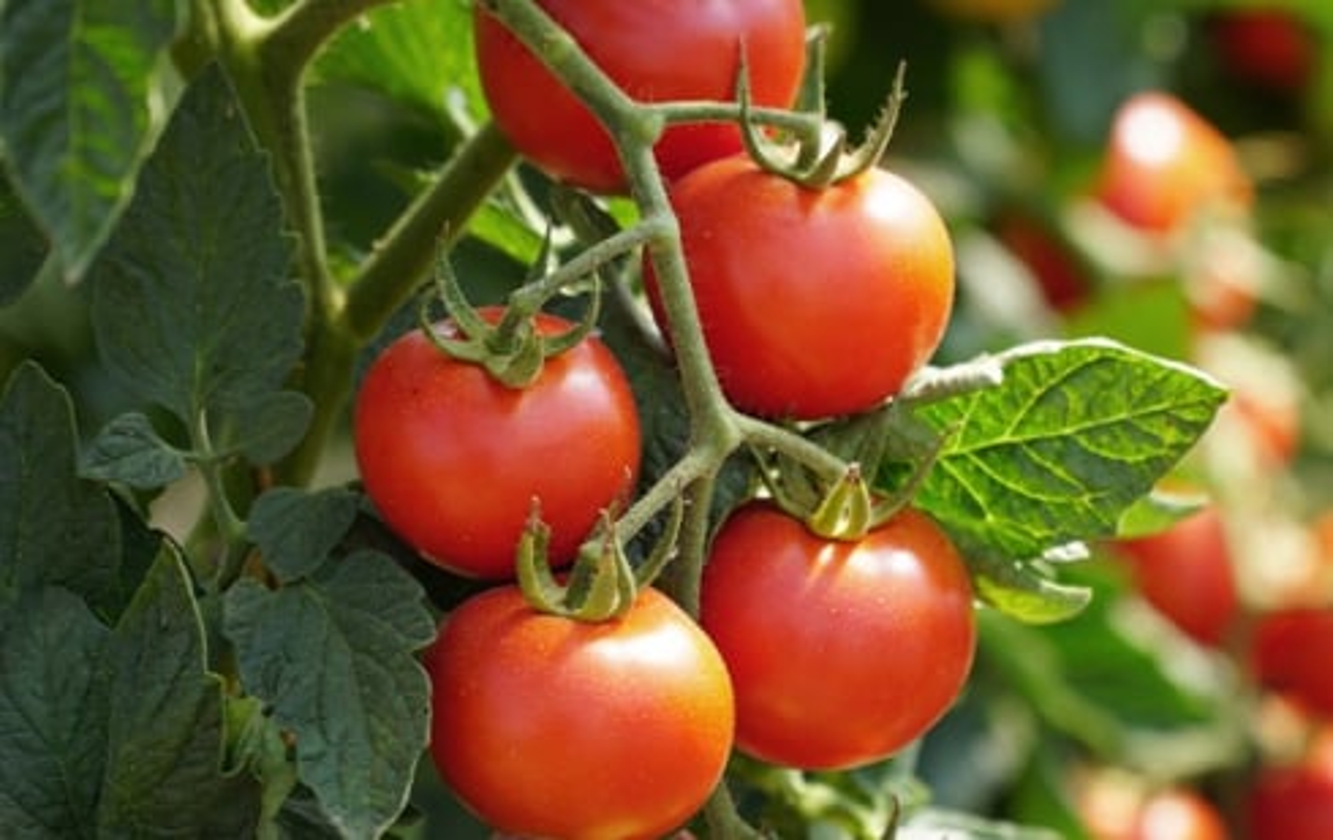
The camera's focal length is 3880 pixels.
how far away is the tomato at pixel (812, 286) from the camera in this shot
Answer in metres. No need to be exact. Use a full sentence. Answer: The tomato at pixel (812, 286) lies at roughly 0.66 metres from the camera.
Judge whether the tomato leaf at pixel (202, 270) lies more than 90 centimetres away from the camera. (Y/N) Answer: N
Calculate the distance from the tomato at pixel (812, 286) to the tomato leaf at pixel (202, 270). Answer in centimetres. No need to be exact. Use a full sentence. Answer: The 3D distance between the tomato at pixel (812, 286) and the tomato leaf at pixel (202, 270) comes to 11 centimetres.
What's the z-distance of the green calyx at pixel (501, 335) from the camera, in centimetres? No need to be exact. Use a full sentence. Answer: The camera is separated from the green calyx at pixel (501, 335) by 63 centimetres.
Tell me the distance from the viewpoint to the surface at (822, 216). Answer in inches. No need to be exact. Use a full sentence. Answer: Relative to the camera, the surface at (822, 216) sits at a depth of 26 inches.
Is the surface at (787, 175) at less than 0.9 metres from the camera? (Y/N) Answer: Y
